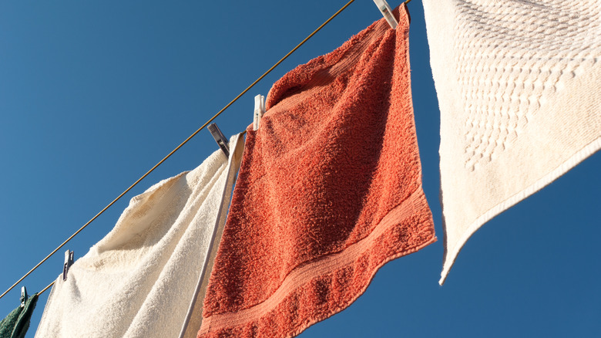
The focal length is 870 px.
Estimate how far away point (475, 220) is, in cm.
107.3
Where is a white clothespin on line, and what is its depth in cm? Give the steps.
Location: (258, 110)
Opposite edges: (255, 130), (260, 95)
Span in the image = sqrt((260 - 255)**2 + (130 - 95)**2) = 35 px
Actual span ~ 6.5 cm
Distance = focal length * actual span / span in the image = 870 * 6.5 / 35 = 161.6 cm
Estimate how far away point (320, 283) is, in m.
1.207
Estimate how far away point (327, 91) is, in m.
1.468
